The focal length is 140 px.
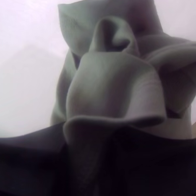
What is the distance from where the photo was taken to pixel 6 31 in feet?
1.111

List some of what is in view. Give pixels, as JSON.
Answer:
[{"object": "t-shirt", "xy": [116, 85]}]

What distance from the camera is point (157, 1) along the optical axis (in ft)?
0.994

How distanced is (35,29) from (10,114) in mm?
416

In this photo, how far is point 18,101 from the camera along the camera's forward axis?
1.674 ft

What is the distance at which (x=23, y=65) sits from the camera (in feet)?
1.355

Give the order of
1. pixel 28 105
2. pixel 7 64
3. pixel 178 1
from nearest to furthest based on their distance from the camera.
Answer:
1. pixel 178 1
2. pixel 7 64
3. pixel 28 105

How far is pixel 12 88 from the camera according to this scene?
0.470 meters

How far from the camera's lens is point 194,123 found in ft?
1.368

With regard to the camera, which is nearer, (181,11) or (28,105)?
(181,11)

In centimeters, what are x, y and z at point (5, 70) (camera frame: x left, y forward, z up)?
(32.2, 42.3, 9.0)

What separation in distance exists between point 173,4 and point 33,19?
0.397 meters

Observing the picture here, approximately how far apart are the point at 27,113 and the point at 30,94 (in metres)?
0.116

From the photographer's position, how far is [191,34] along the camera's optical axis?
35.1 centimetres

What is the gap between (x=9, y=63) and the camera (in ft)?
1.340

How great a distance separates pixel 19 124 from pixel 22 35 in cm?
43.0

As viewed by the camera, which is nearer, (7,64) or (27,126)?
(7,64)

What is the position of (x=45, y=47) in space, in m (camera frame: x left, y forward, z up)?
(0.151, 0.379, 0.145)
